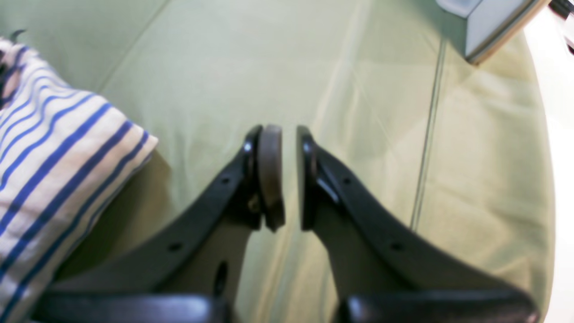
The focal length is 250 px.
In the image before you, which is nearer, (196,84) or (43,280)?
(43,280)

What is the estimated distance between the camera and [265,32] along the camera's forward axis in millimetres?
330

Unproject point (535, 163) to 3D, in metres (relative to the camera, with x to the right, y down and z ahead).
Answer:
(0.319, 0.002, 0.313)

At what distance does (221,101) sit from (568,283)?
0.444 metres

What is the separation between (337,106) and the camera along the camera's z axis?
0.306m

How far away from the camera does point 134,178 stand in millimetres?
234

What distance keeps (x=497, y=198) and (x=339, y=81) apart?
0.239m

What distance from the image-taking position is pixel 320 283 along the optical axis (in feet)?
0.745

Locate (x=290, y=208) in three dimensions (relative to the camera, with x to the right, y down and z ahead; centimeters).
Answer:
(0.3, 4.6, 24.3)

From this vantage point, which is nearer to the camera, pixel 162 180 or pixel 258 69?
pixel 162 180

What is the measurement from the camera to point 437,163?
0.979ft

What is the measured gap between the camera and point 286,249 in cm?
23.4

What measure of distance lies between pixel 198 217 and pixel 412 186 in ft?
0.890

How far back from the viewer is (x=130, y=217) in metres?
0.220

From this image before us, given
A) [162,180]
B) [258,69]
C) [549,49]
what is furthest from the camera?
[549,49]

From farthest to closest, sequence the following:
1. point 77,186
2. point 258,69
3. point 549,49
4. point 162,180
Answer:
point 549,49 → point 258,69 → point 162,180 → point 77,186

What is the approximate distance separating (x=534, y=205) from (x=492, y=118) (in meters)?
0.122

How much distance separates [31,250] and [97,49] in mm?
224

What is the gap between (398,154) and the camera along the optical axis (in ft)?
0.967

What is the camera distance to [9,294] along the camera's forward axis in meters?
0.162

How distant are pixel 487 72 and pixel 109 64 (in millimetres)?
515

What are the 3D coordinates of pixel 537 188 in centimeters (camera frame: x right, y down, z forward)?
(30.9, 3.3, 29.9)
